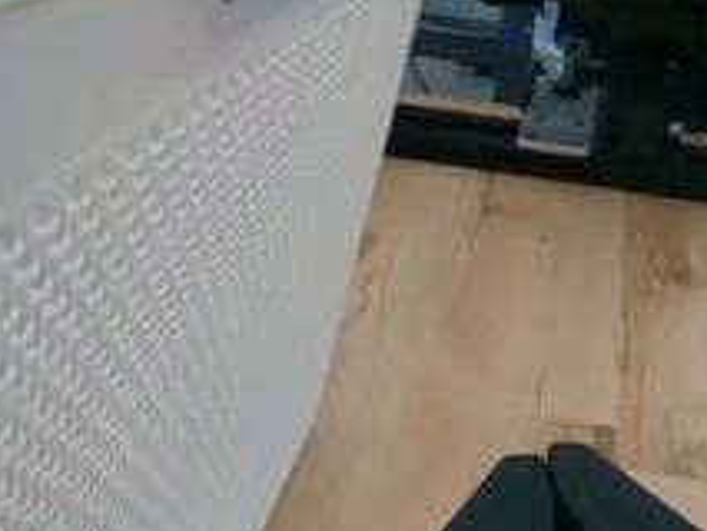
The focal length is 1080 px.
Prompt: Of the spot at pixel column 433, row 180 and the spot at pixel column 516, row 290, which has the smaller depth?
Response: The spot at pixel column 516, row 290, I think.

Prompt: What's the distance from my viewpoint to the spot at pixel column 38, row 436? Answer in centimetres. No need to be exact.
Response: Depth: 13 centimetres.

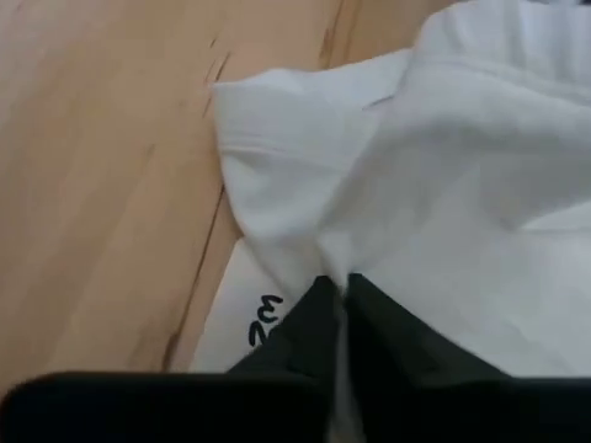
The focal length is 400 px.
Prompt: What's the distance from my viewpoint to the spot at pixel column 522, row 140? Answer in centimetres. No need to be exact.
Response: Depth: 14 centimetres.

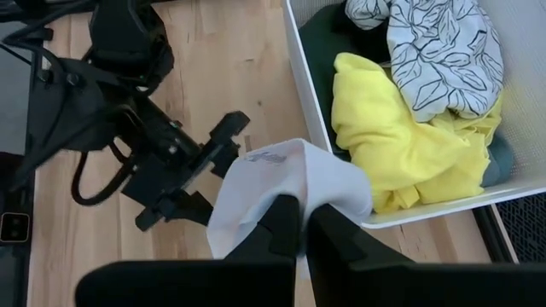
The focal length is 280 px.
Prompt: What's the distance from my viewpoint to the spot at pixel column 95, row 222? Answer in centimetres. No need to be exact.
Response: Depth: 45 centimetres.

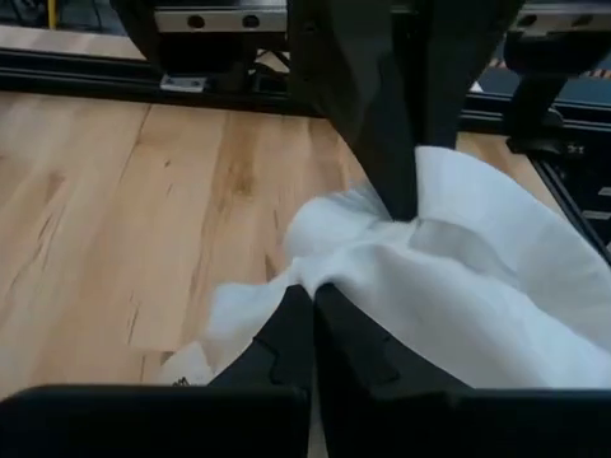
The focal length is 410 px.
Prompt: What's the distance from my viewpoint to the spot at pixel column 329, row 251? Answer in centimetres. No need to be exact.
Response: Depth: 12 centimetres.

